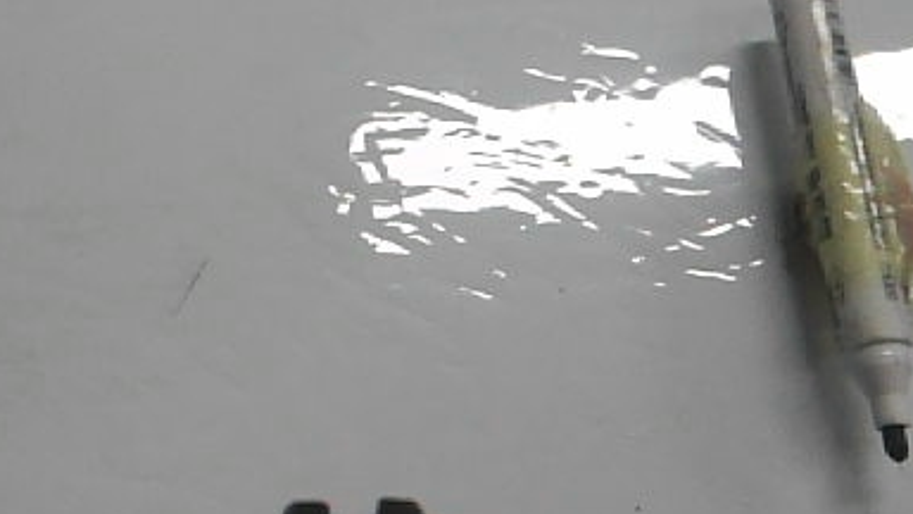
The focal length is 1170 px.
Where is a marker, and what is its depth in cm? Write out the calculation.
Position in the image: (859, 210)
Edge pixels: (801, 223), (911, 186)
Apparent span = sqrt((911 - 801)^2 + (223 - 186)^2) = 116 px
Actual span ≈ 2.7 cm
Distance from the camera = focal length * actual span / apparent span = 1170 * 2.7 / 116 = 27.2 cm
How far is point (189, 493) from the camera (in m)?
0.281
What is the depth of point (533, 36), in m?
0.329
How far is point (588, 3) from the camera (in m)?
0.332
